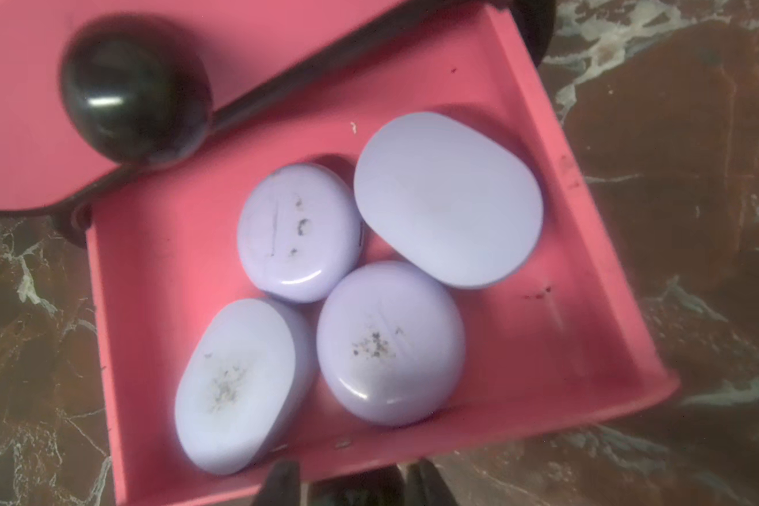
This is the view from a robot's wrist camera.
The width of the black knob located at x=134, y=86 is 1.1 inches.
